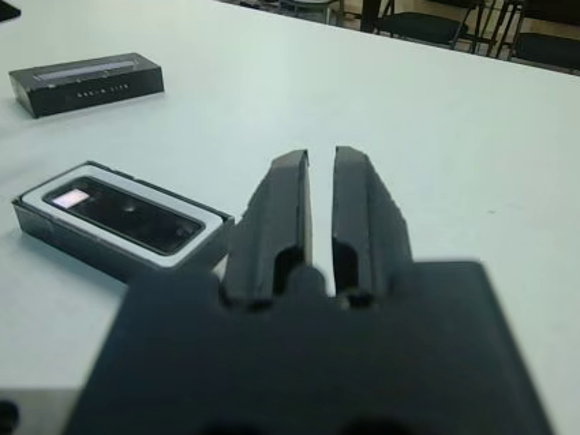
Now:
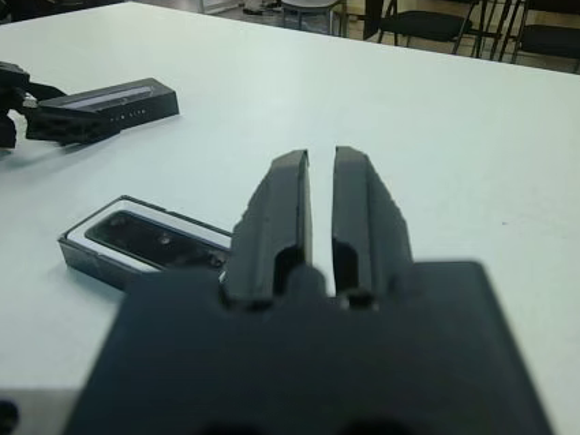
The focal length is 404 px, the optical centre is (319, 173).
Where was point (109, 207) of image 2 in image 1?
[72, 172]
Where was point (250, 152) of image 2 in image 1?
[232, 129]
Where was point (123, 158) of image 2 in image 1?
[96, 128]
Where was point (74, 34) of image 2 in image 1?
[59, 7]
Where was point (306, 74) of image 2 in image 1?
[297, 59]
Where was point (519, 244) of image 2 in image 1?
[507, 233]
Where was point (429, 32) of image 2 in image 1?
[425, 33]
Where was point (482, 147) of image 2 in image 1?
[473, 138]
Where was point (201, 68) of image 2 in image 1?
[188, 47]
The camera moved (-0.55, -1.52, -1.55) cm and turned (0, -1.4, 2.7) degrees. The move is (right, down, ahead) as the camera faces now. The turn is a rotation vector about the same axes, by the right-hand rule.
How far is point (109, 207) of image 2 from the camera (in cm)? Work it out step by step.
Match in image 1: (72, 172)
Lens distortion: small
Corrected for the turn = (72, 172) rotated by (0, 1.4, -2.7) degrees = (86, 183)
Shift in y = 183 - 207 = -24 px
Pixels from centre = 183 - 173 = 10 px
Depth = (focal length × move down - pixels from centre × move ahead) / shift = (404 × (-1.52) - 10 × (-1.55)) / (-24) = (-614.08 - (-15.5)) / (-24) = -598.58 / (-24) = 24.9 cm
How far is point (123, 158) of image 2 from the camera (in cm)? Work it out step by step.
Match in image 1: (96, 128)
Lens distortion: small
Corrected for the turn = (96, 128) rotated by (0, 1.4, -2.7) degrees = (107, 139)
Shift in y = 139 - 158 = -19 px
Pixels from centre = 139 - 173 = -34 px
Depth = (focal length × move down - pixels from centre × move ahead) / shift = (404 × (-1.52) - (-34) × (-1.55)) / (-19) = (-614.08 - 52.7) / (-19) = -666.78 / (-19) = 35.1 cm
